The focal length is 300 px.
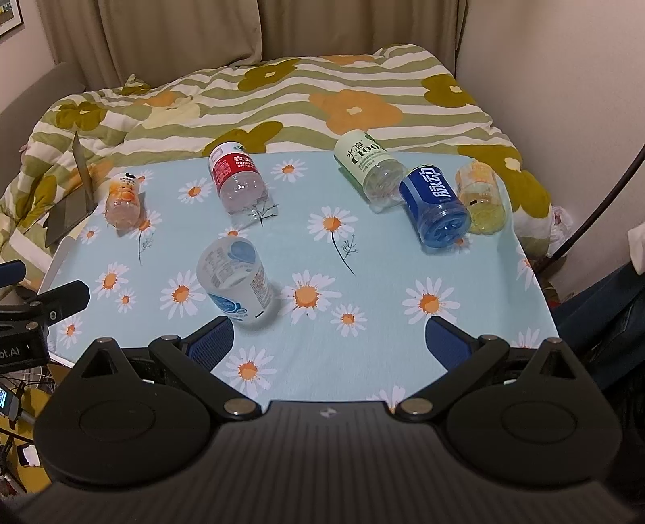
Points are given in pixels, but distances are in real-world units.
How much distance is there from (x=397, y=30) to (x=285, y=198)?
1.379m

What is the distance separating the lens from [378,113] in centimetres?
84.7

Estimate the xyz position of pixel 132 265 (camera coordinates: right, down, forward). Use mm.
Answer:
(-268, 26, 351)

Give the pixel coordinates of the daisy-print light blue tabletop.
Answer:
(403,258)

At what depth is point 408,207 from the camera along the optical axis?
0.348 m

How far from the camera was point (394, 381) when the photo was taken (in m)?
0.257

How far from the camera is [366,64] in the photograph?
3.658 feet

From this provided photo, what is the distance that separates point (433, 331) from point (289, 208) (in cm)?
29.7

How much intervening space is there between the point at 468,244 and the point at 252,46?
132.2 centimetres

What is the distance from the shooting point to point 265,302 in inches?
11.58

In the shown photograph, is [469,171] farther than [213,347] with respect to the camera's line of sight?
Yes

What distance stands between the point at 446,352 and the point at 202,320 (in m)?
0.271

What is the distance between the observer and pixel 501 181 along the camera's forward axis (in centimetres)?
37.0

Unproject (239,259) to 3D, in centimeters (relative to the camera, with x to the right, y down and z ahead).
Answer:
(-8.3, 1.1, 27.8)

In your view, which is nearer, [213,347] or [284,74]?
[213,347]

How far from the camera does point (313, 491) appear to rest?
1.37 inches

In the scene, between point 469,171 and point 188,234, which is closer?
point 469,171

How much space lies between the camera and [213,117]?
92.8cm
